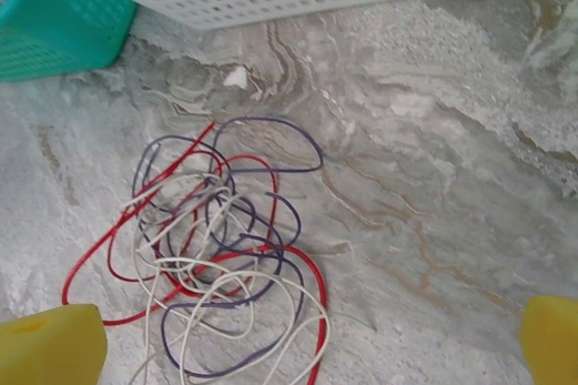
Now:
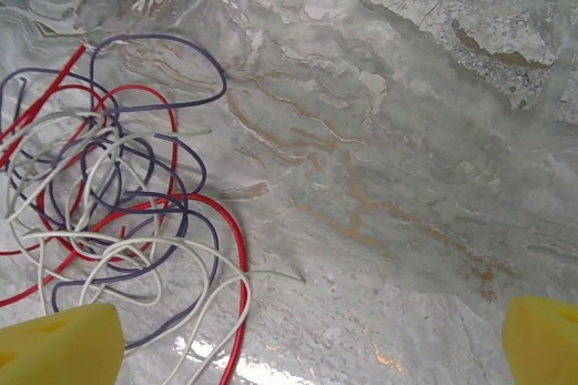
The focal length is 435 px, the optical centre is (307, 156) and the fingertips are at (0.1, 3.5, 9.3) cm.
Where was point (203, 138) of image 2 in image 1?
[298, 202]
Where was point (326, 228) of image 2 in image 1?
[398, 285]
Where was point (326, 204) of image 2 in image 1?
[399, 265]
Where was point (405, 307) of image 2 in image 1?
[465, 362]
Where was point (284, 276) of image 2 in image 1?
[358, 324]
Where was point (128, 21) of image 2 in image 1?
[246, 107]
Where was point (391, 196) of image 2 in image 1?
[456, 262]
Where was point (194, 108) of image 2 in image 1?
[293, 177]
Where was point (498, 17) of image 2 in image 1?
[552, 123]
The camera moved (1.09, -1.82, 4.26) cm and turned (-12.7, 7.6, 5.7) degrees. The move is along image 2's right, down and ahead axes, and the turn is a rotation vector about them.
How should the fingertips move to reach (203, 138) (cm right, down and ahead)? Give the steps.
Match in image 1: (298, 202)
Lens distortion: small
With the camera's turn undone = (298, 202) rotated by (12.7, -7.6, -5.7) degrees = (239, 109)
Parallax in x = 239 - 203 = 36 px
Pixels from centre = 239 - 307 = -68 px
Depth = (focal length * move right - pixels from centre * move ahead) / parallax = (435 * 1.09 - (-68) * 4.26) / 36 = (474.15 - (-289.68)) / 36 = 763.83 / 36 = 21.2 cm
Right of the camera = (x - centre x) * depth / focal length = (203 - 307) * 21.2 / 435 = -5.1 cm
Down from the camera = (y - centre y) * depth / focal length = (138 - 156) * 21.2 / 435 = -0.9 cm
Offset = (right, down, depth) - fingertips = (-5.1, -0.9, 21.2) - (0.1, 3.5, 9.3) = (-5.2, -4.4, 11.9) cm
Between the fingers? no
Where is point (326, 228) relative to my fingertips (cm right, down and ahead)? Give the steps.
Match in image 1: (398, 285)
Lens distortion: small
With the camera's turn undone = (398, 285) rotated by (12.7, -7.6, -5.7) degrees = (344, 177)
Parallax in y = 177 - 228 = -51 px
Pixels from centre = 177 - 156 = 21 px
Depth = (focal length * move down - pixels from centre * move ahead) / parallax = (435 * (-1.82) - 21 * 4.26) / (-51) = (-791.7 - 89.46) / (-51) = -881.16 / (-51) = 17.3 cm
Right of the camera = (x - centre x) * depth / focal length = (326 - 307) * 17.3 / 435 = 0.8 cm
Down from the camera = (y - centre y) * depth / focal length = (228 - 156) * 17.3 / 435 = 2.9 cm
Offset = (right, down, depth) - fingertips = (0.8, 2.9, 17.3) - (0.1, 3.5, 9.3) = (0.7, -0.6, 8.0) cm
Between the fingers? no
